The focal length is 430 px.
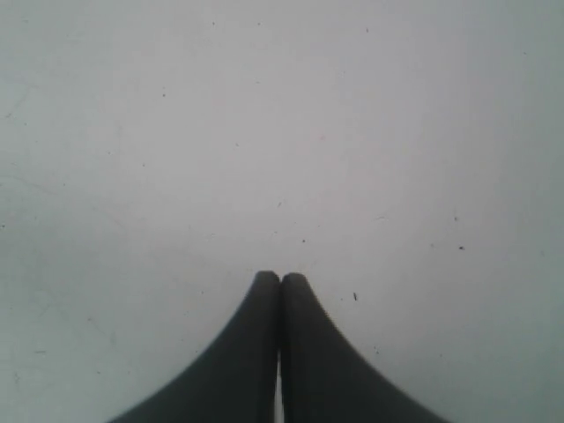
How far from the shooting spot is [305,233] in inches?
10.92

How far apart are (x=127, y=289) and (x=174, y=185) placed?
0.07 m

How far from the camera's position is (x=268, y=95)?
0.29m

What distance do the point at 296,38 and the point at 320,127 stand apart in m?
0.06

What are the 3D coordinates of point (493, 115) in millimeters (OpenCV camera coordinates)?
(142, -52, 293)

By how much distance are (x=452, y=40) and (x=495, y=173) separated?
9.4cm

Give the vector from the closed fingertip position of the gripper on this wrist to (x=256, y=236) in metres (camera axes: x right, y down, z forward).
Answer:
(-0.015, -0.004, 0.155)

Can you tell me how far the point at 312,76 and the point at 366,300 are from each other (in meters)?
0.15

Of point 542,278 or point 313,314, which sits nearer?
point 313,314

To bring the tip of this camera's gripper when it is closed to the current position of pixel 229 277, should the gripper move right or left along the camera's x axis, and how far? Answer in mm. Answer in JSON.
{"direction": "left", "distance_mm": 31}

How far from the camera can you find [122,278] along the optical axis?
0.879ft

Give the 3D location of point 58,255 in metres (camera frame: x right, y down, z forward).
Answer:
(-0.135, 0.038, 0.267)

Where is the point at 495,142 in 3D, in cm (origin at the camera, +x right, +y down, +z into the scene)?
(14.3, -3.4, 29.1)

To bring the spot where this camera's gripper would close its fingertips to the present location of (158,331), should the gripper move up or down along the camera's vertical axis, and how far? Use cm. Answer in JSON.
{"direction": "down", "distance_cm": 5.3}

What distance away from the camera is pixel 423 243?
0.921 ft

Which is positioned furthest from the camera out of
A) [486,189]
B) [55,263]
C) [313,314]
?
[486,189]

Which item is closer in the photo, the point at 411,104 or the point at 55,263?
the point at 55,263

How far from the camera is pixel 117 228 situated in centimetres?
27.1

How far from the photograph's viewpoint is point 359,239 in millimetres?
279

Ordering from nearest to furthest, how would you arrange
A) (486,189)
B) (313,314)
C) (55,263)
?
(313,314) → (55,263) → (486,189)

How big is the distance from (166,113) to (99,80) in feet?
0.16

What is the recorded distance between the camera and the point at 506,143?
0.29m

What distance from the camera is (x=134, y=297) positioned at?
26.7 cm

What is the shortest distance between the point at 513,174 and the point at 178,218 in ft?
0.72

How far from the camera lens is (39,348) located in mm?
261

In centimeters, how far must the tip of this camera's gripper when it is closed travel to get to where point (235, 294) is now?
15.6
